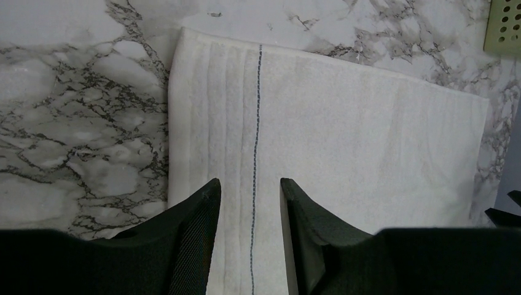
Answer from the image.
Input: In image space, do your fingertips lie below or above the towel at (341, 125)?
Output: below
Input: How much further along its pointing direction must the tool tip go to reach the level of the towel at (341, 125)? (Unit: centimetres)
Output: 11.7 cm
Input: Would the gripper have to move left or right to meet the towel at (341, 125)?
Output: right
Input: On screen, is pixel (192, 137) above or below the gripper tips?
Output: above
